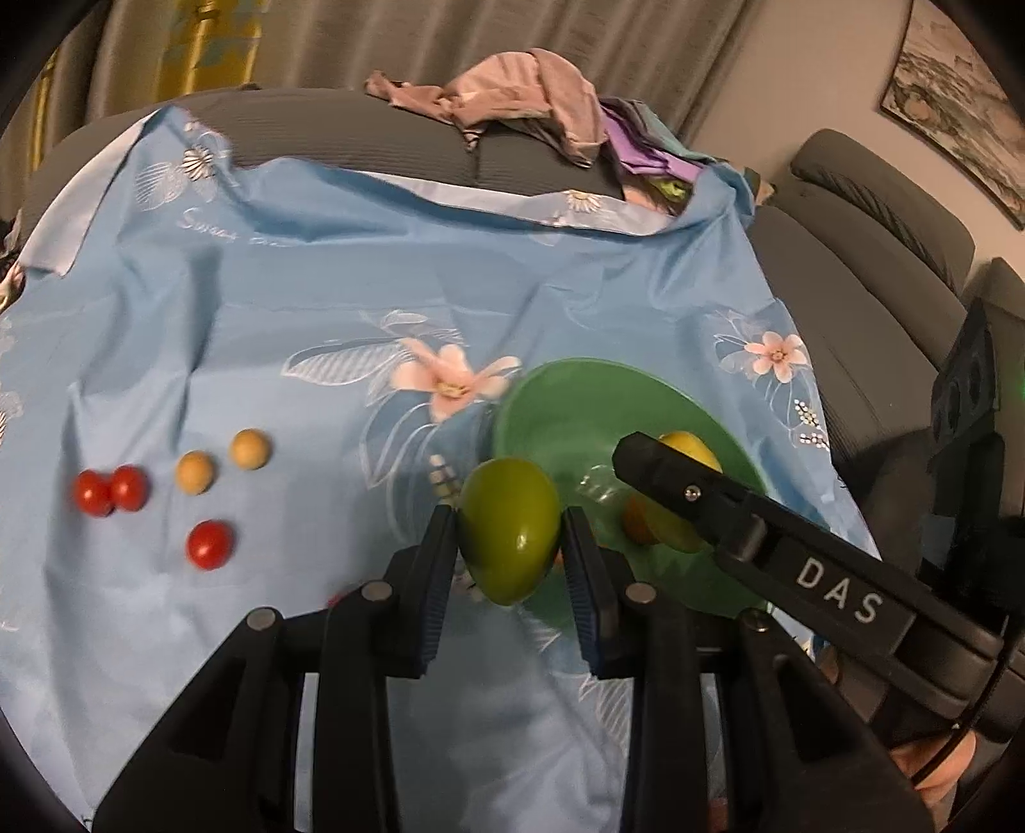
1. Drawing a vertical line through the yellow-green fruit near (507, 502), how many of the red tomato near (211, 539) and the yellow-green fruit near (507, 502) lie strictly to its right in the picture: one or none?
None
2. To switch this shot from landscape to portrait, suppose you rotate it a quarter turn to the right, clockwise. Would the red tomato near (211, 539) then sit above or below the yellow-green fruit near (507, 502)?
Above
3. Suppose the picture is shown in a mirror. Does the blue flowered cloth near (353, 316) then appear on the right?
Yes
